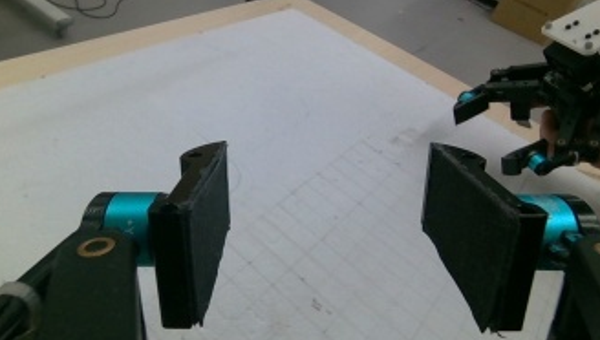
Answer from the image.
The surface at (319, 44) or the surface at (527, 258), farther from camera?

The surface at (319, 44) lies farther out.

Please report the distance between the lens and the surface at (123, 35).

I'd say 20 in.

closest to cam between the surface at (472, 209) and the surface at (375, 77)?

The surface at (472, 209) is nearer.

From the surface at (375, 77), how far is the surface at (516, 324)?

Roughly 20 in in a straight line.

Depth reading at the surface at (516, 324)?

Its depth is about 3 in.

